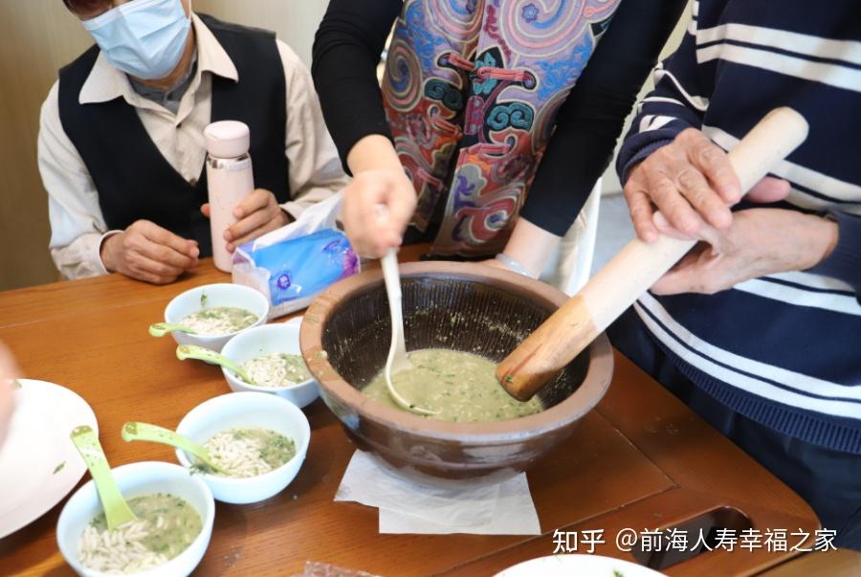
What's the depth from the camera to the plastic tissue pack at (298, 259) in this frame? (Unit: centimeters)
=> The depth is 102 centimeters.
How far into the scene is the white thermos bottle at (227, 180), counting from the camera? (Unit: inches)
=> Approximately 42 inches.
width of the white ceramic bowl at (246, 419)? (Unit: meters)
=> 0.12 meters, roughly.
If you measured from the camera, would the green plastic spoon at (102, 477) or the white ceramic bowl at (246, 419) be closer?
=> The green plastic spoon is closer to the camera.
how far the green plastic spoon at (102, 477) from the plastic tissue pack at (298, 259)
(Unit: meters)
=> I'd say 0.38 meters.
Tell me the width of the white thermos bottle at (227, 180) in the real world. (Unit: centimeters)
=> Somewhere near 6 centimeters.
